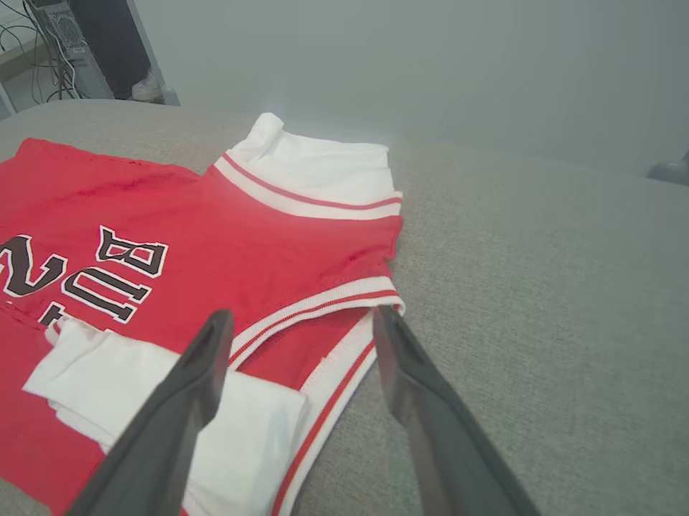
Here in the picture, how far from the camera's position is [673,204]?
27.6 centimetres

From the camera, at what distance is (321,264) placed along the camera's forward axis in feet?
0.751

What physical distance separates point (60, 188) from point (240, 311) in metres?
0.228

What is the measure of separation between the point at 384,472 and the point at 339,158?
245 millimetres

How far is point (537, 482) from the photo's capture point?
0.144 metres

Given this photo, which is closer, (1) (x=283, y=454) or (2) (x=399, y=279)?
(1) (x=283, y=454)

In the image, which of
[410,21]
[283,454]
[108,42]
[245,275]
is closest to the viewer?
[283,454]

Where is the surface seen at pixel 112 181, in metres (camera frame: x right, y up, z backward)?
(-0.200, 0.067, -0.288)

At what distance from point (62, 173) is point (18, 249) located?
0.102 metres

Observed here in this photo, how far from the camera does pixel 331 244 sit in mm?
243

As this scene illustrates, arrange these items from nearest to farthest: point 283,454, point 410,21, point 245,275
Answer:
point 283,454, point 245,275, point 410,21

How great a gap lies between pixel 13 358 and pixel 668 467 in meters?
0.328

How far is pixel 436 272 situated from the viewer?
23.5 cm

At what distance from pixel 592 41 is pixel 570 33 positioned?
27 mm

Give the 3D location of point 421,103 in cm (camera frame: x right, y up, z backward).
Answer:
(12.1, 24.6, -60.7)

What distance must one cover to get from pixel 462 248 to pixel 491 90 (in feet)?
1.341

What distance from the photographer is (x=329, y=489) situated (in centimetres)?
14.4

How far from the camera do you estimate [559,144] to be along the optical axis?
1.861 feet

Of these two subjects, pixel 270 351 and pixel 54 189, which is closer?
pixel 270 351

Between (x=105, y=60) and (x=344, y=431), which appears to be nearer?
(x=344, y=431)

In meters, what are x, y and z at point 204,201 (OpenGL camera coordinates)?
(-0.113, 0.046, -0.279)

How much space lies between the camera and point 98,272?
0.225 meters

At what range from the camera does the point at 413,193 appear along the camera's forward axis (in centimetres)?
29.8
